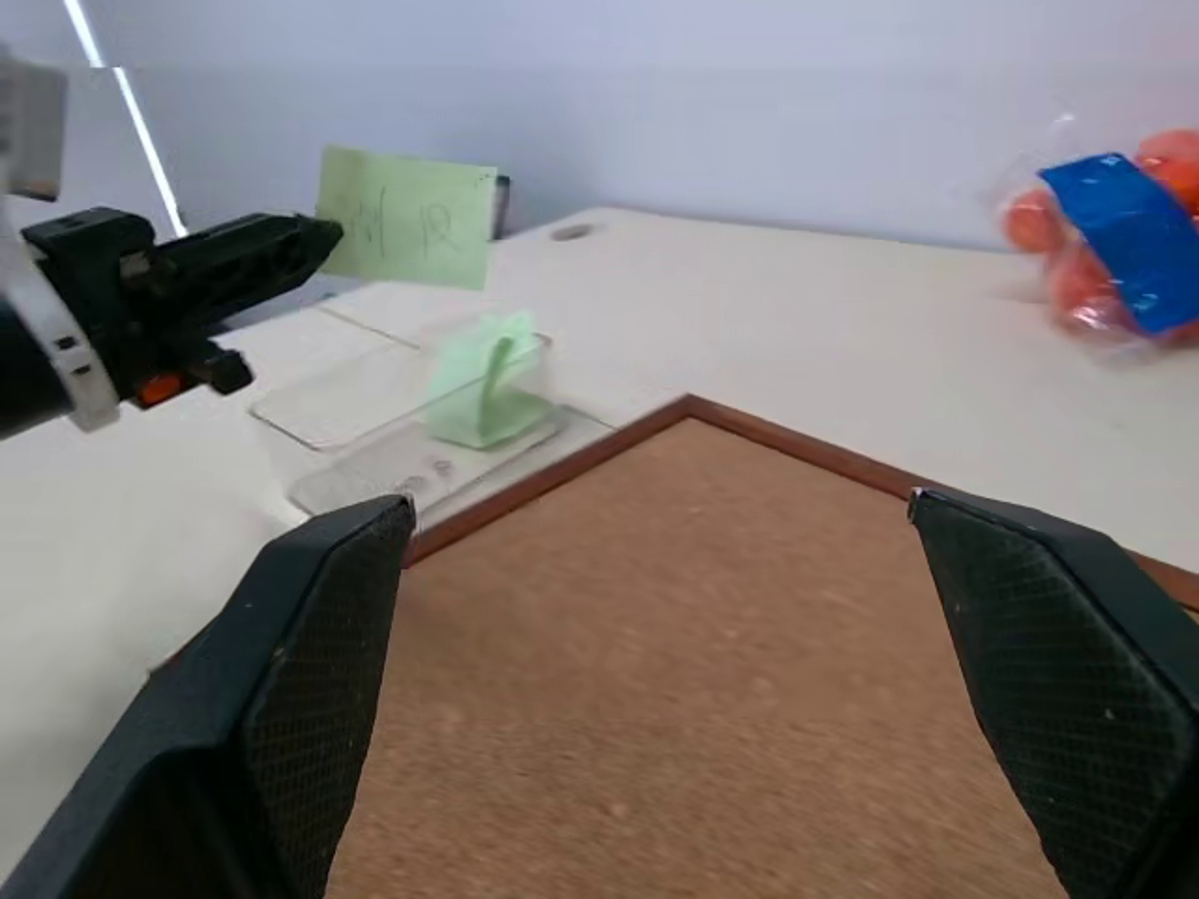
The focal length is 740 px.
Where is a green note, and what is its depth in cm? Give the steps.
Pixel: (414, 216)
Endpoints: (316, 208), (489, 229)
Span in pixels = √((489 − 316)² + (229 − 208)²) = 174 px
True span ≈ 7.1 cm
Depth = focal length × true span ÷ span in pixels = 740 × 7.1 ÷ 174 = 30.2 cm
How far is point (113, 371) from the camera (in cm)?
24.4
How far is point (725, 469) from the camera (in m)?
0.35
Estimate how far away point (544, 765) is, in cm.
22.0
